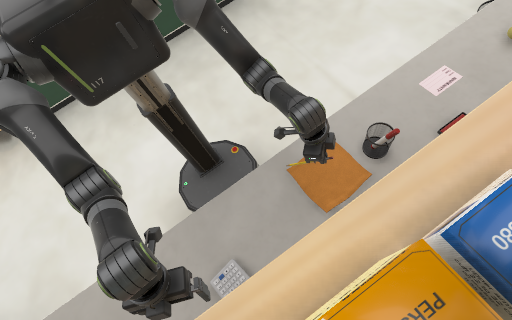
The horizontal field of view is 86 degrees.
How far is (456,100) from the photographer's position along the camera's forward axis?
3.127 ft

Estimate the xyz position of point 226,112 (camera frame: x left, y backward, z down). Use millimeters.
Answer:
(239, -2237, -384)

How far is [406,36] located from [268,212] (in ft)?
6.887

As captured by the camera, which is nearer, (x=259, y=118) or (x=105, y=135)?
(x=259, y=118)

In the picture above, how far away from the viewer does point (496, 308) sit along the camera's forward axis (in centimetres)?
23.0

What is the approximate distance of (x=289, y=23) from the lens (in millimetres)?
2538

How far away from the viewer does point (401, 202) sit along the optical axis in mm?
350

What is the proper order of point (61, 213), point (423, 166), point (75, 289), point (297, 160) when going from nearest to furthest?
point (423, 166) → point (297, 160) → point (75, 289) → point (61, 213)

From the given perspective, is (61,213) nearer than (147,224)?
No

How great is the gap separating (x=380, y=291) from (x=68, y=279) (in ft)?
7.532

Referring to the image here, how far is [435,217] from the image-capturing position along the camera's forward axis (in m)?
0.335

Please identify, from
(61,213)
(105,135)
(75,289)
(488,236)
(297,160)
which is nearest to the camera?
(488,236)

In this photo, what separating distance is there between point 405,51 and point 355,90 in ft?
1.727

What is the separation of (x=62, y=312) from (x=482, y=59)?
169.1 cm

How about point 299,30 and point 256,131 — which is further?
point 299,30

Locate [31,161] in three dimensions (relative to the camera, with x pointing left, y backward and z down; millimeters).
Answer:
(1966, -2421, 13)

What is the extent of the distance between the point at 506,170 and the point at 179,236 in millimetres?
858

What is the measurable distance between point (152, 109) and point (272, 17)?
195.5cm

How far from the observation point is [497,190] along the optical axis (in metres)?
0.233

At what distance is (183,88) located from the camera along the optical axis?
2.445 meters

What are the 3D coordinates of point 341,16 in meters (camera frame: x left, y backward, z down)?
(-0.757, -2.449, -1.271)

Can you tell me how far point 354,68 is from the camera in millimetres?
2179

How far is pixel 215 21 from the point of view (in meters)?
0.719
